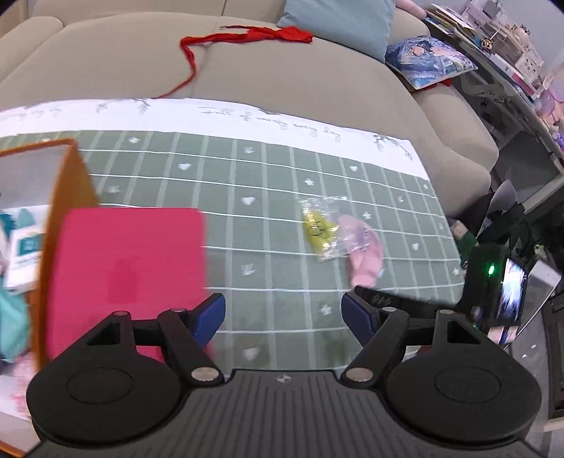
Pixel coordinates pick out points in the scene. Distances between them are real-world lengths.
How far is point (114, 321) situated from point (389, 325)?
9.8 centimetres

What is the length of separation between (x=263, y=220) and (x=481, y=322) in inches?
10.64

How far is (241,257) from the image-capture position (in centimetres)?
30.5

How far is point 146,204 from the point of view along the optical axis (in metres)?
0.299

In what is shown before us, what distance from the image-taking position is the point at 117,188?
0.295 meters

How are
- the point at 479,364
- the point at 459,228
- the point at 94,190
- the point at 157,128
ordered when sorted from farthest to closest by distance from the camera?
the point at 459,228, the point at 157,128, the point at 94,190, the point at 479,364

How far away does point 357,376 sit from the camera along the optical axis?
2.22 inches

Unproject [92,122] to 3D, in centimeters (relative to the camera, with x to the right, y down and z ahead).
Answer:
(-32.3, -19.2, 33.1)

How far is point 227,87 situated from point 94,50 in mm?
430

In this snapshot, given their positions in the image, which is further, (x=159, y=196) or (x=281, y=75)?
(x=281, y=75)

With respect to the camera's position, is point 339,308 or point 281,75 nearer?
point 339,308

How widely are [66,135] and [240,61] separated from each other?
16.35 inches

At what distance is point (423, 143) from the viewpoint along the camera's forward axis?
620 mm

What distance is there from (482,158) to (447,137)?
181 millimetres

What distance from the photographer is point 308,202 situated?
1.223 ft

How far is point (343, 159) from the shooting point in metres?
0.445

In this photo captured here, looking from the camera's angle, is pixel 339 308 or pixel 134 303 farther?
pixel 339 308

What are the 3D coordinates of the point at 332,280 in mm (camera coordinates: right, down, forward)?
(63, 57, 326)

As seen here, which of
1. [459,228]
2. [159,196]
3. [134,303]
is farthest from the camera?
[459,228]

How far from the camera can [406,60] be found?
746 mm

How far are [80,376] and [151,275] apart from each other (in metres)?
0.115

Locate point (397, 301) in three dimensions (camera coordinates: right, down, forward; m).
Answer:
(0.096, 0.056, 0.202)

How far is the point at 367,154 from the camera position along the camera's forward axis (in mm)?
476
